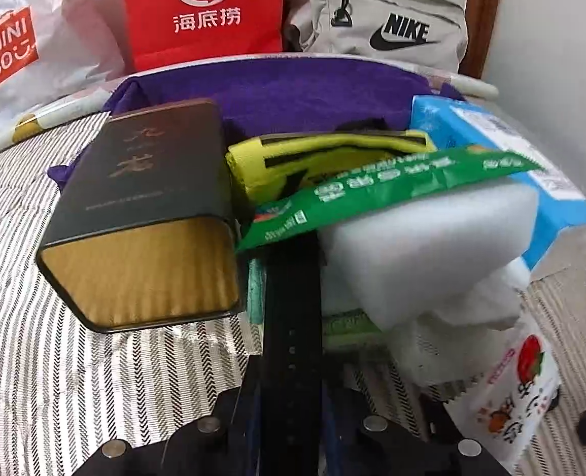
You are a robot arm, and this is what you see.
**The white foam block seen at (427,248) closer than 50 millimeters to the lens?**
no

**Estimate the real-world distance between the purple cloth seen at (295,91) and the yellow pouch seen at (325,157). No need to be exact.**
About 261 millimeters, straight-line.

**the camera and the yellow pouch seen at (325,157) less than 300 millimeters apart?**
yes

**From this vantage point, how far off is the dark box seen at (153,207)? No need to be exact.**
Estimated at 100 millimeters.

